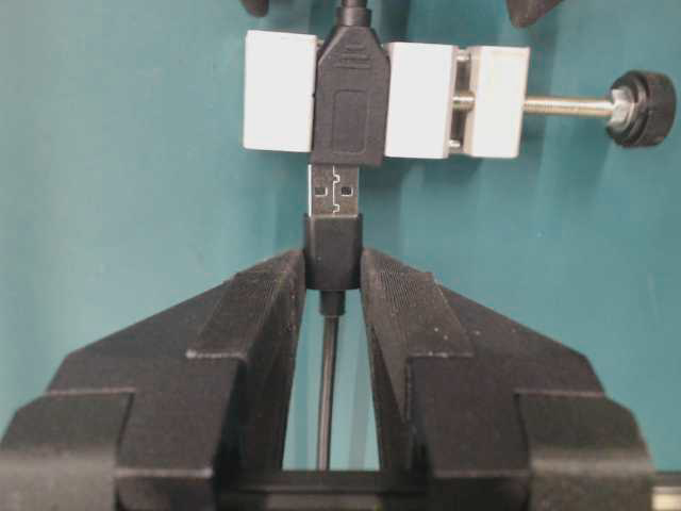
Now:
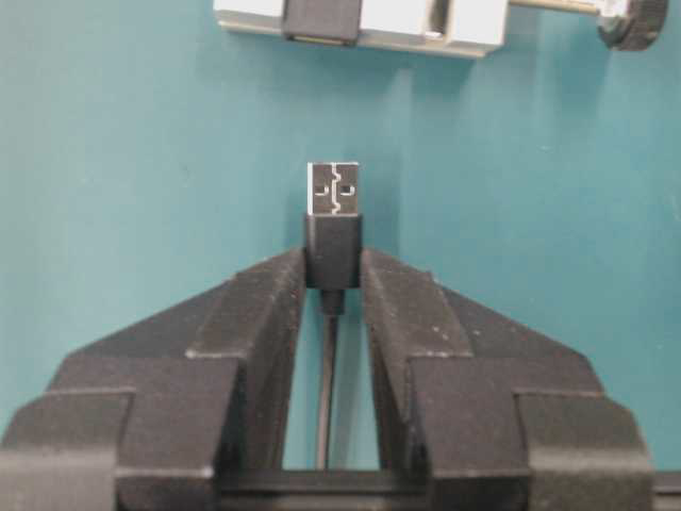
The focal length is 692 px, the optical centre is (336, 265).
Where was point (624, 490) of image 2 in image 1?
on the gripper
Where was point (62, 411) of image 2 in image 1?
on the gripper
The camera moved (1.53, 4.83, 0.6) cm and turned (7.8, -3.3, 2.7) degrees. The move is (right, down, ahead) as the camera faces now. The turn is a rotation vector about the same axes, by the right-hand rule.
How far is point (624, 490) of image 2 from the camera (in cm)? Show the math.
Match in image 1: it moves with the camera, so can't triangulate
Depth by eye ≈ 7.0 cm
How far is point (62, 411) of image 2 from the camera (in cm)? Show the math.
Match in image 1: it moves with the camera, so can't triangulate
Depth by eye ≈ 7.5 cm
